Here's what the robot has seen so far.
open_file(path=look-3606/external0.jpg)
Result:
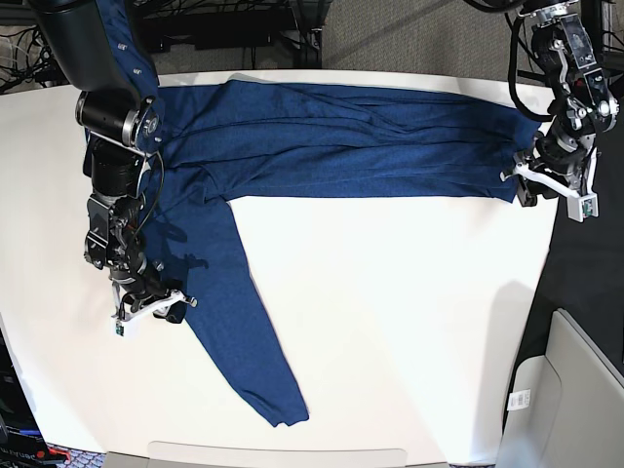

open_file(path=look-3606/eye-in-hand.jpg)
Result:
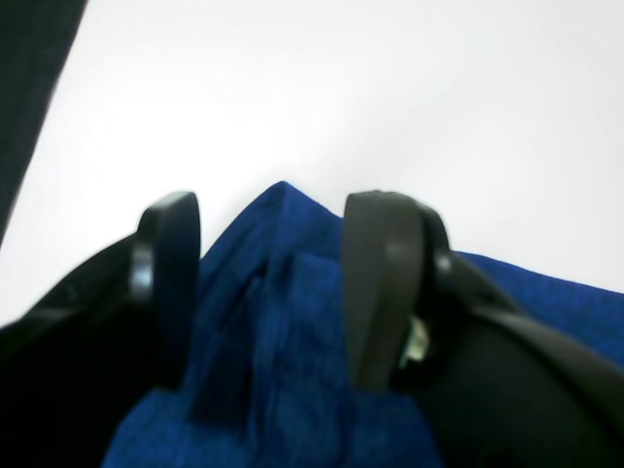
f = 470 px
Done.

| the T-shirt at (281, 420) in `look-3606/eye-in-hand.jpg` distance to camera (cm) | 16 |
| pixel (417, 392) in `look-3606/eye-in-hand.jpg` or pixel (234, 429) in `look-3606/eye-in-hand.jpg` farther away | pixel (234, 429) in `look-3606/eye-in-hand.jpg` |
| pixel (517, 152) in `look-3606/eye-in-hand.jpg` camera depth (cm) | 21 |
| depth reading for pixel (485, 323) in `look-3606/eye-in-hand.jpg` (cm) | 8 |
